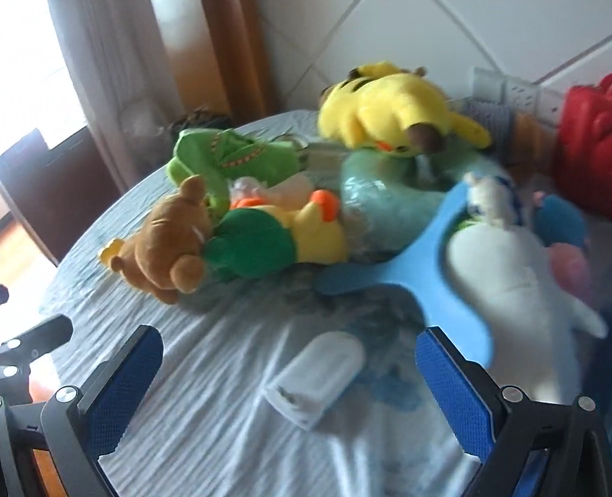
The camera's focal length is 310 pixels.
Tell me the distance from the camera to the spot at pixel (374,116). Measure in inches. about 15.5 inches
The spot at pixel (389,119) closer than the spot at pixel (268,387)? no
Of the spot at pixel (233,348) and the spot at pixel (323,393), which one is farther from the camera? the spot at pixel (233,348)
camera to the spot at pixel (163,171) distance pls
Measure in inches. about 28.8 inches
how far the spot at pixel (233,348) from the spot at pixel (389,119)
Measure in inches. about 14.2 inches
what depth is the spot at pixel (395,421) at
Measure in inches. about 10.9 inches
